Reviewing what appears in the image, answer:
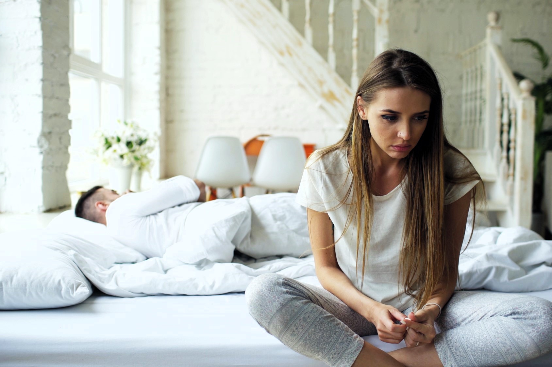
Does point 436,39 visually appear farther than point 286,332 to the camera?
Yes

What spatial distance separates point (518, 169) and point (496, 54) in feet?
3.22

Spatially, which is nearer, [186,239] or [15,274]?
[15,274]

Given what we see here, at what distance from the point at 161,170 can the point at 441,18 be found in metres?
3.27

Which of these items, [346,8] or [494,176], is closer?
[494,176]

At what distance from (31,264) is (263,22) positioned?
310cm

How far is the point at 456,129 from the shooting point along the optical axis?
188 inches

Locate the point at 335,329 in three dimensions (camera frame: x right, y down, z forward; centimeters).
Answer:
(14, 35, 107)

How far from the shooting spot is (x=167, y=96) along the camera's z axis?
4.49 meters

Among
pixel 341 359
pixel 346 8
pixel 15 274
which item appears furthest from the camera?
pixel 346 8

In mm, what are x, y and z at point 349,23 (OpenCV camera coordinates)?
(760, -1663, 4711)

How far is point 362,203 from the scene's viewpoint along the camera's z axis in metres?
1.23

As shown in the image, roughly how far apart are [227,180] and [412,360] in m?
2.52

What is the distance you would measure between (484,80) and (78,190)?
11.3 ft

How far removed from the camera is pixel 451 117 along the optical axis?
4766mm

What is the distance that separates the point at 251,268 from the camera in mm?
1623

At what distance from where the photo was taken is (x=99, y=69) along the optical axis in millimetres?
3607

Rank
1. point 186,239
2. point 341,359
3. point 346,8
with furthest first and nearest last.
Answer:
1. point 346,8
2. point 186,239
3. point 341,359

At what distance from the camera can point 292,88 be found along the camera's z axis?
4.37 metres

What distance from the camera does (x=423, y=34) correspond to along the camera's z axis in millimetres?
4746

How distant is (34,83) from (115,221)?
0.96 m

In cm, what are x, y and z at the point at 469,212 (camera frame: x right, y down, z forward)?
(73, 11, 171)

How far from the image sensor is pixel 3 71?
222 centimetres
